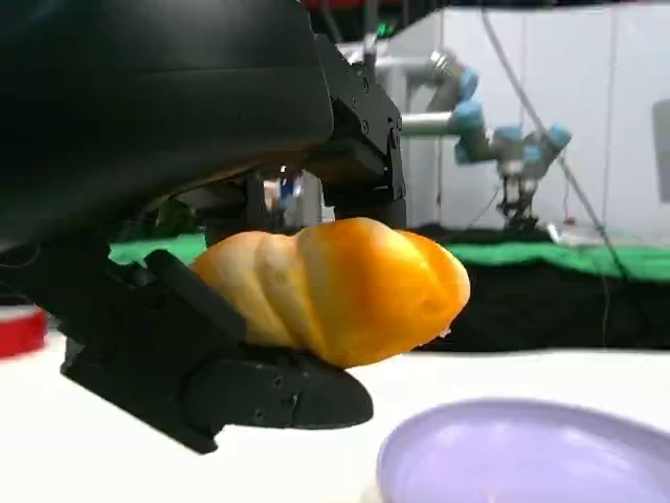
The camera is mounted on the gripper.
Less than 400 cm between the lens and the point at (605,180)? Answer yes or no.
Yes
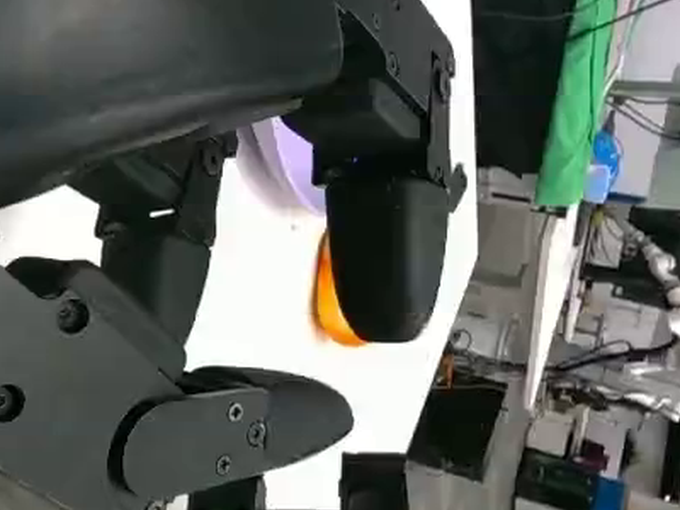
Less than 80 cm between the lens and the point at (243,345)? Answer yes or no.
Yes
